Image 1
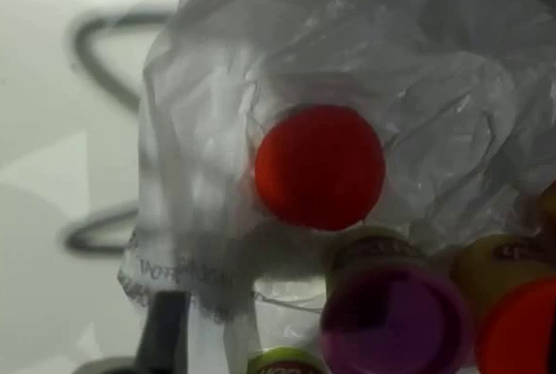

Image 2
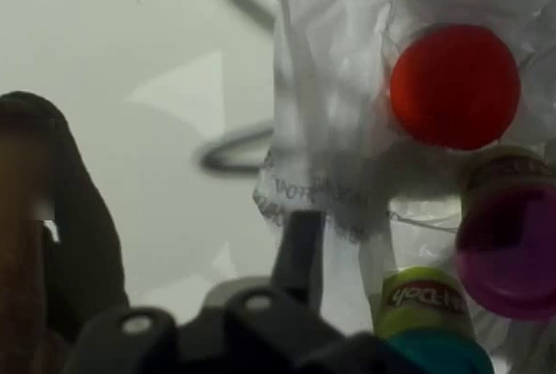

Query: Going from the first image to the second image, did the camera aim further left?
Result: Yes.
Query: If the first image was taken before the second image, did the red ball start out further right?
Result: No.
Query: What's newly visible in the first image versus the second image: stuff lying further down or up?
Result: Up.
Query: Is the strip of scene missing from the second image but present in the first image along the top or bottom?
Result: Top.
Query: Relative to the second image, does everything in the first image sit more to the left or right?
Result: Left.
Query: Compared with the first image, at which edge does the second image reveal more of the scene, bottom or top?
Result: Bottom.
